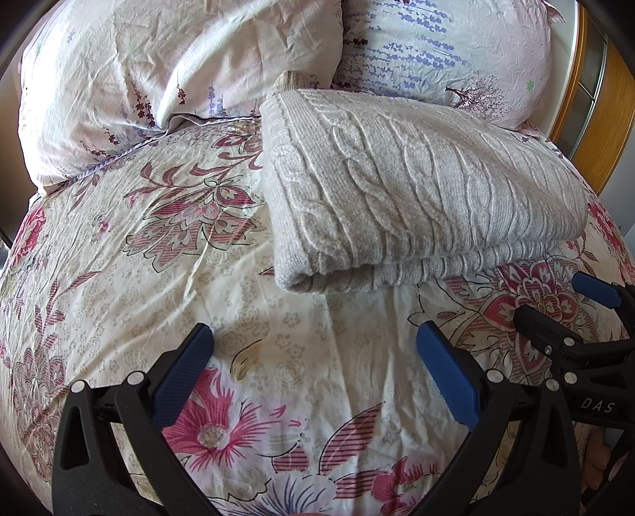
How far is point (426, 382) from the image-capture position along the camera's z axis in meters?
0.091

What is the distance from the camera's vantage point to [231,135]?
223 millimetres

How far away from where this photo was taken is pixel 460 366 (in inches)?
2.75

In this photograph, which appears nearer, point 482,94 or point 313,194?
point 313,194

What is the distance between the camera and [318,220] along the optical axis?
0.087m

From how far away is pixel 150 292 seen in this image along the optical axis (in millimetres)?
115

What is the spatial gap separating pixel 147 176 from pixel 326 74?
230 millimetres

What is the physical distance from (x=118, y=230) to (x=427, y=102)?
0.412 meters

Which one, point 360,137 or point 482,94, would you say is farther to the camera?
point 482,94

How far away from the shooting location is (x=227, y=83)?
22.2 centimetres

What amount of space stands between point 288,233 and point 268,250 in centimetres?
4.7

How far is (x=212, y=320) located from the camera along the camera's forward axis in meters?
0.108

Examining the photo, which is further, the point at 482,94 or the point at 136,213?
the point at 482,94

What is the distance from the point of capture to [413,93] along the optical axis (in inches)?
10.61

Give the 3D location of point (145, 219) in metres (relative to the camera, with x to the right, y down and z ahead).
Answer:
(-0.129, -0.030, 0.152)

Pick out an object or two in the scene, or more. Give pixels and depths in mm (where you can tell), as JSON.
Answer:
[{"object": "grey cable-knit sweater", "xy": [417, 187]}, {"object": "floral bedspread", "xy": [159, 258], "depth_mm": 130}]

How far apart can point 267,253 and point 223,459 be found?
0.106 meters

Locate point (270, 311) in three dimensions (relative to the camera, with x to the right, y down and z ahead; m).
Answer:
(-0.021, 0.024, 0.111)
